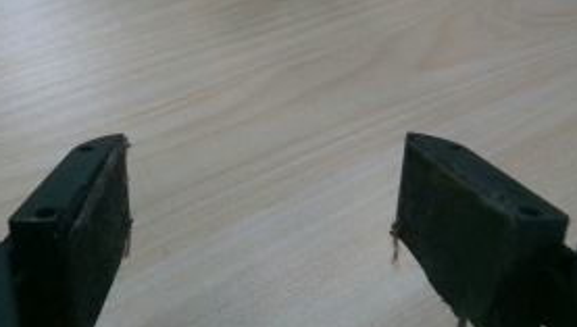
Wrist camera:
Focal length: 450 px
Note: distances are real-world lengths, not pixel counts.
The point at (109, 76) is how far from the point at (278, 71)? About 2.9 inches apart.
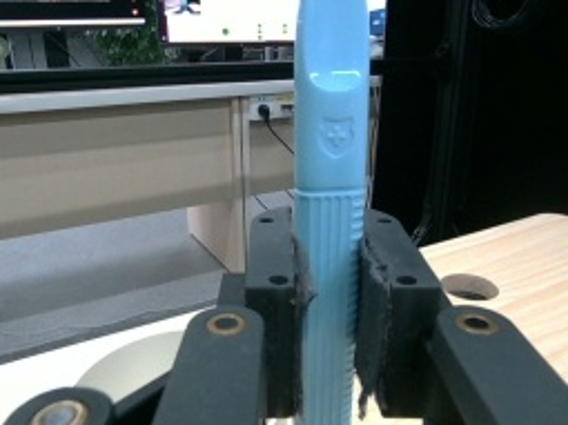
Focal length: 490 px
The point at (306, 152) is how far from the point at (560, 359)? About 12.8 inches apart.
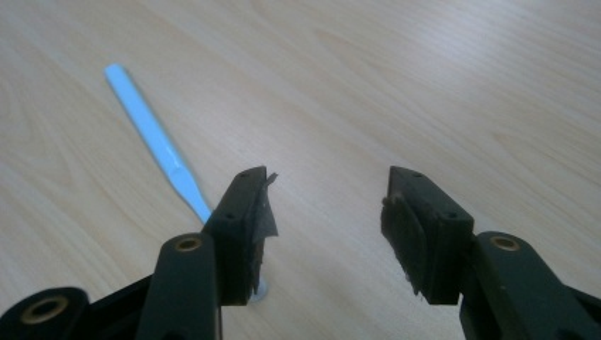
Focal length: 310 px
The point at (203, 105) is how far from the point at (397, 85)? About 5.2 inches apart.
